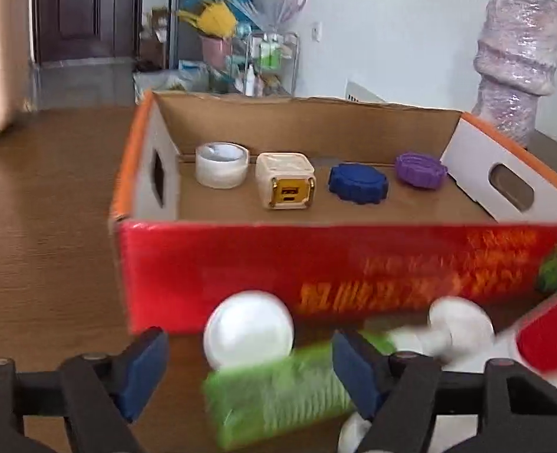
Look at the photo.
The range from the camera to the purple cap near [421, 171] is 39.9 centimetres.
The range from the camera to the blue cap near [357, 182] is 36.9 centimetres.
The range from the camera to pixel [211, 291] is 20.9 centimetres.
The range from the camera to the green spray bottle near [284, 393] is 16.9 centimetres.
The range from the camera to the charger cube near [285, 180] is 33.4 centimetres.
The range from the camera to the tape roll near [222, 164] is 35.3 centimetres.
Relative to the camera, pixel [261, 386] sits at a depth of 16.9 centimetres.
The purple cap near [421, 171] lies at a distance from the tape roll near [222, 164] of about 18.5 centimetres.
